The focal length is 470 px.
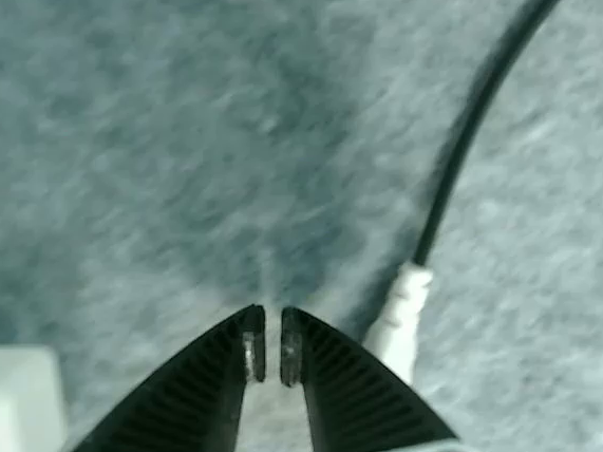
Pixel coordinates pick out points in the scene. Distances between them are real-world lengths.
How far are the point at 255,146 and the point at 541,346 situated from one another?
0.096 metres

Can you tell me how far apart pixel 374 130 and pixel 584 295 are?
0.074 m

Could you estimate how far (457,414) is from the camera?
0.447ft

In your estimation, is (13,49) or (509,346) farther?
(509,346)

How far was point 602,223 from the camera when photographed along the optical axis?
0.125 metres

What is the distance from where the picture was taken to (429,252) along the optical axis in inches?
4.84

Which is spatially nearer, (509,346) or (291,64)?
(291,64)

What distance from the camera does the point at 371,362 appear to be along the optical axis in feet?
0.330

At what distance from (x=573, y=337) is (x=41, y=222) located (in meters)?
0.144

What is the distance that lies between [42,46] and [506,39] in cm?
10.7

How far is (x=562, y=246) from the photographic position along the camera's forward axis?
125 millimetres

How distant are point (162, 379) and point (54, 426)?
0.187 feet

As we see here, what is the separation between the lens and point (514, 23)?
0.367 feet

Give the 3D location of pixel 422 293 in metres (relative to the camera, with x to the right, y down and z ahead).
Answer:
(0.032, 0.018, 0.124)

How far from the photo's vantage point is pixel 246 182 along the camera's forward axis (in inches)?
4.63

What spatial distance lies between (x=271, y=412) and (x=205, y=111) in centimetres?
8.3

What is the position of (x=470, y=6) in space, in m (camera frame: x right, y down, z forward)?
(0.039, -0.051, 0.110)

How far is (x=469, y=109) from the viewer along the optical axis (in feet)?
0.379

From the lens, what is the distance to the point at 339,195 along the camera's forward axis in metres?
0.119

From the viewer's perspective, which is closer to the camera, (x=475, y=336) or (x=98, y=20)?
(x=98, y=20)

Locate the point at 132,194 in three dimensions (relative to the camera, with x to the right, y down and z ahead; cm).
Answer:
(-4.1, -0.8, 11.7)
